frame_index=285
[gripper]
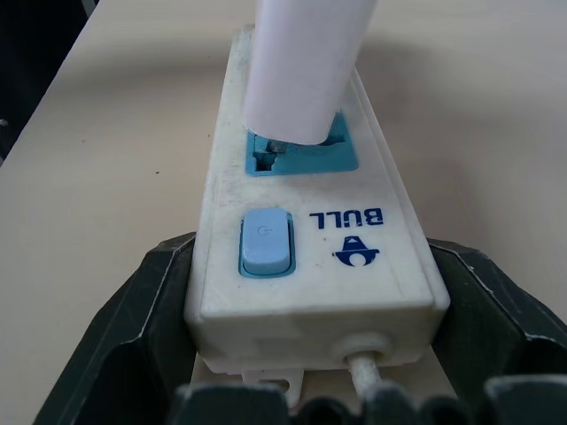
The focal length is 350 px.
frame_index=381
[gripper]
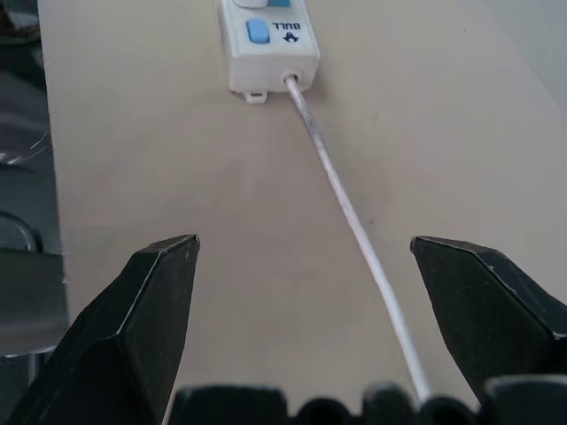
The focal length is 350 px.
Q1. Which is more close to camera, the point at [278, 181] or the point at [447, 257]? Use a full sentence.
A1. Between the point at [447, 257] and the point at [278, 181], the nearer to the camera turns out to be the point at [447, 257].

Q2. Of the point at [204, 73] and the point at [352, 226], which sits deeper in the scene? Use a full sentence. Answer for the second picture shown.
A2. Looking at the point at [204, 73] and the point at [352, 226], the one further back is the point at [204, 73].

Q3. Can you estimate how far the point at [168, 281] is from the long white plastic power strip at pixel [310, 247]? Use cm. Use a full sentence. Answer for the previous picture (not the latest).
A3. A string stretched from the long white plastic power strip at pixel [310, 247] to the point at [168, 281] would measure 3.1 cm.

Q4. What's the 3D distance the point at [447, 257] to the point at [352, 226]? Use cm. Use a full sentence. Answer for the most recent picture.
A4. As the crow flies, the point at [447, 257] to the point at [352, 226] is 11.5 cm.

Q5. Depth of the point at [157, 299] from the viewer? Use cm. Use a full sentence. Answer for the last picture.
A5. The picture puts the point at [157, 299] at a depth of 7.0 cm.

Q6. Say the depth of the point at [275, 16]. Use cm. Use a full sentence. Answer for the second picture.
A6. In camera coordinates, the point at [275, 16] has a depth of 22.1 cm.

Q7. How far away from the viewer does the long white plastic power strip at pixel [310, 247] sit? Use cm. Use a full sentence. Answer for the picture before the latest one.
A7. Along the camera's viewing axis, the long white plastic power strip at pixel [310, 247] is 7.8 cm out.

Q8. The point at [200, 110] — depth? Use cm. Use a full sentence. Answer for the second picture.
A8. The picture puts the point at [200, 110] at a depth of 23.5 cm.

